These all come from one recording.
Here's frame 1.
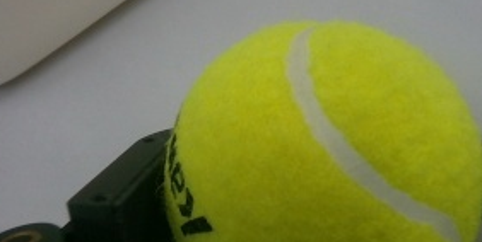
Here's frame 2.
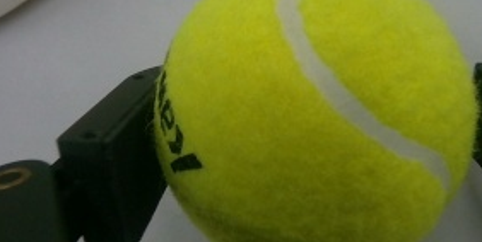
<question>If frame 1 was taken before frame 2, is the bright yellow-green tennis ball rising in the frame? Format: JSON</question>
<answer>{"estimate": "yes"}</answer>
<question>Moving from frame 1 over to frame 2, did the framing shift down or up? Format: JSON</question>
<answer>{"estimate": "down"}</answer>
